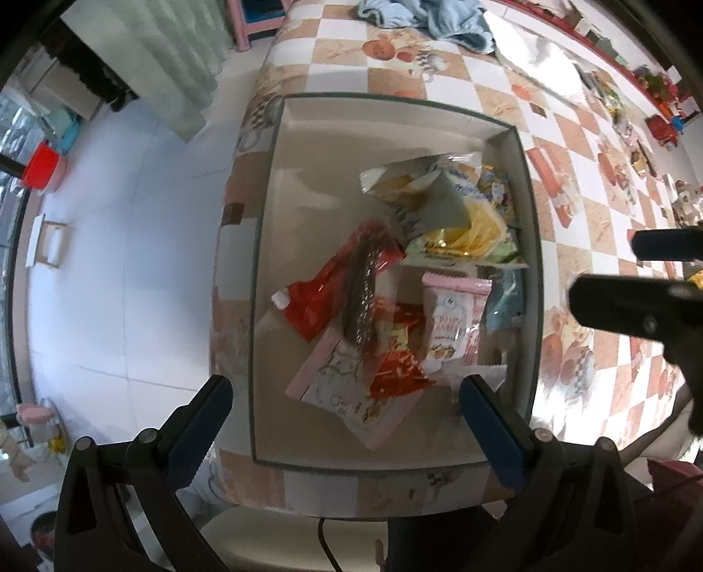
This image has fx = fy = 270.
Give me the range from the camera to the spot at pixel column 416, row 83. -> approximately 202 mm
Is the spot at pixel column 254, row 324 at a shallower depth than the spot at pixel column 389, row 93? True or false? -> true
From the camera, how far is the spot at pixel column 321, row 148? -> approximately 190 mm
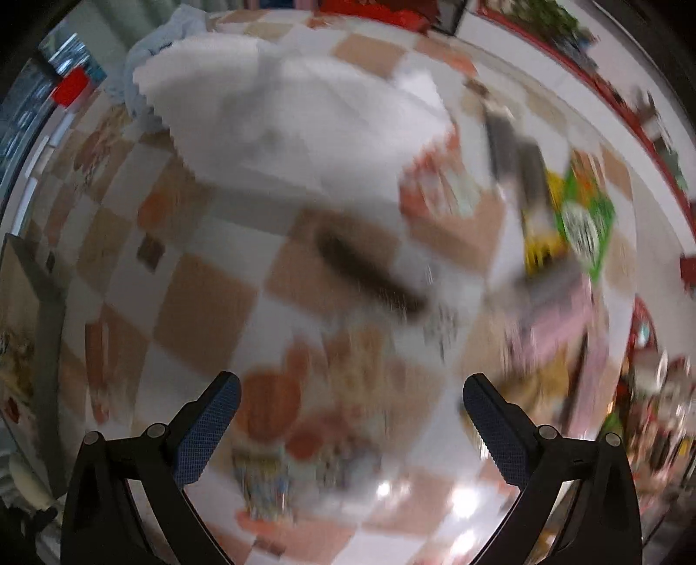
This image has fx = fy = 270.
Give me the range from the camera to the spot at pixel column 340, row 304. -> approximately 184 mm
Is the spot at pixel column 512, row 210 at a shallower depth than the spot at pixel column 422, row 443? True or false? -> false
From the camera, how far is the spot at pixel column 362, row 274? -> approximately 187 mm
